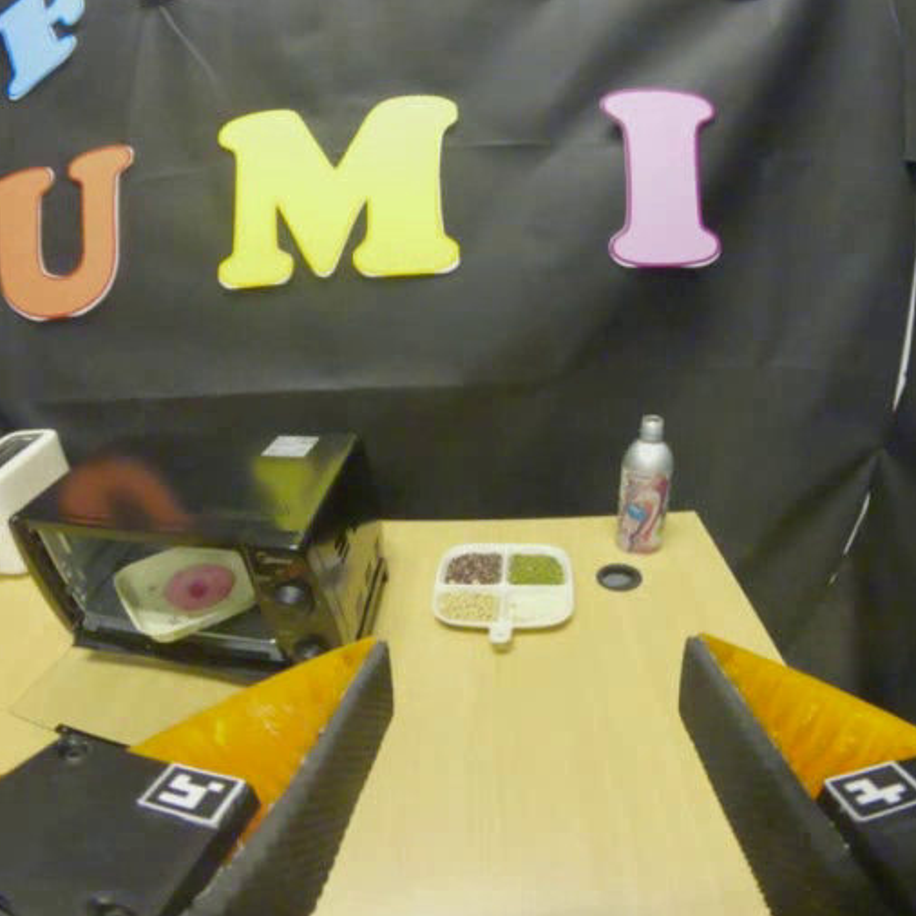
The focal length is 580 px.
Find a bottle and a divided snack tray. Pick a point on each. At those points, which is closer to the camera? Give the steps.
Bottle: pixel (645, 469), depth ≈ 68.5 cm
Divided snack tray: pixel (500, 605), depth ≈ 60.6 cm
Depths: 60.6 < 68.5
Answer: divided snack tray
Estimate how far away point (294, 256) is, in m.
0.770
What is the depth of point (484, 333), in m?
0.824
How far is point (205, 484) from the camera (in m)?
0.513
